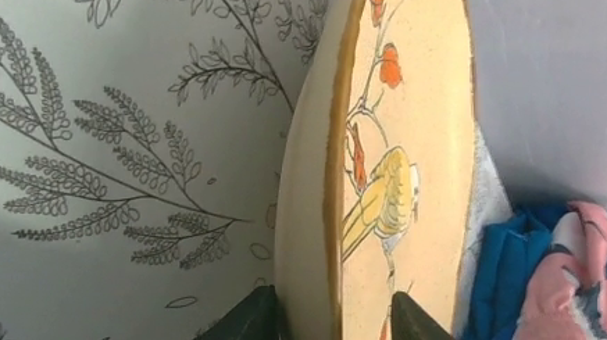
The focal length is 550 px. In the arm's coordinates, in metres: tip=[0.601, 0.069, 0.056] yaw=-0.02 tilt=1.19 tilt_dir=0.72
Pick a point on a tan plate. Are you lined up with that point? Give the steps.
Tan plate: at (379, 149)
Where the gripper would land, going straight down: (243, 284)
Offset right in the picture: about 0.049 m
Offset up in the picture: about 0.038 m
Picture right, in the arm's axes = (cos(yaw), sin(yaw)) = (cos(-0.02), sin(-0.02)) = (1.000, -0.020)
Picture up, in the arm's axes = (-sin(yaw), cos(yaw)) = (0.020, 1.000)
Move = offset right * picture right + offset up * picture up = 0.049 * (1.000, -0.020) + 0.038 * (0.020, 1.000) = (0.050, 0.037) m
Goal = tip + move = (0.601, 0.069) + (0.050, 0.037) = (0.651, 0.106) m
Distance to move = sqrt(0.050^2 + 0.037^2) = 0.062 m
Lined up (within 0.02 m)? 0.062 >= 0.02, so no
